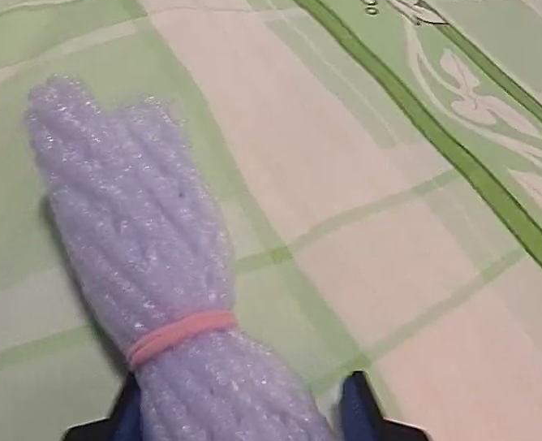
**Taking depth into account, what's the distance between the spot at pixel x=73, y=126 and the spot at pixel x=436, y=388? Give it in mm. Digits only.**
133

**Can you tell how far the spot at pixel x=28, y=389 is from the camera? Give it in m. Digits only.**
0.112

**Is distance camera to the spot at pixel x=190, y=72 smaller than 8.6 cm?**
no

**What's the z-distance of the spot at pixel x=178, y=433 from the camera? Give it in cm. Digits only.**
9.7

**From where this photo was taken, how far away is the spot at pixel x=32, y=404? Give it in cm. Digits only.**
11.0

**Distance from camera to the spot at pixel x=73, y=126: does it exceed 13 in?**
no

